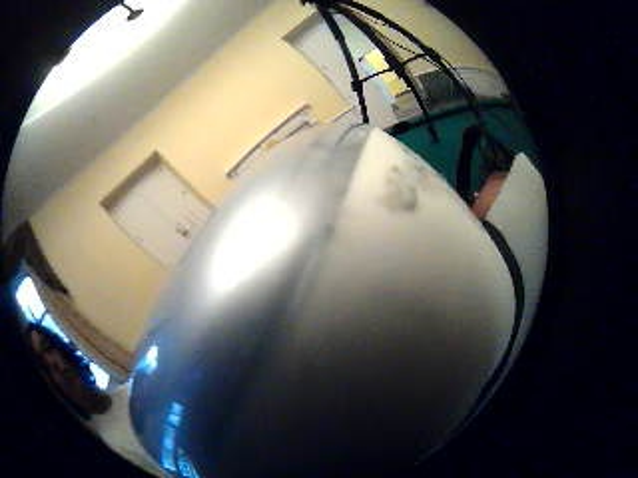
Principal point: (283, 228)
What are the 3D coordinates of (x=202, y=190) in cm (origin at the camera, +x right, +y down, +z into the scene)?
(-144.2, -68.9, 252.1)

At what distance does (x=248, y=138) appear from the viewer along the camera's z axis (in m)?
2.39

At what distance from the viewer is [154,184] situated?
2.07 metres

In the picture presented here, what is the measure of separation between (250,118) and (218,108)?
585 mm

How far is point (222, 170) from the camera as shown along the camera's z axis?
2.49 metres

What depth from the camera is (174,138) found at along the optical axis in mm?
2025

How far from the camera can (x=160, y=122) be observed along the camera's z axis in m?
1.83

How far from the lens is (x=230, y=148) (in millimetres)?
2380

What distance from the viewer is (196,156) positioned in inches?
89.36

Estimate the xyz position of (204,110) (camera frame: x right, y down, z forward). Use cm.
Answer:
(-132.6, -199.7, 199.9)

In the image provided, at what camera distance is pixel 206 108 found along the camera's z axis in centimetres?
199.3

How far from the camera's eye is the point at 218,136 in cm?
224.7

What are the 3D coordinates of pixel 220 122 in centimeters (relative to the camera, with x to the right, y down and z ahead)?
(-105.8, -179.5, 215.8)
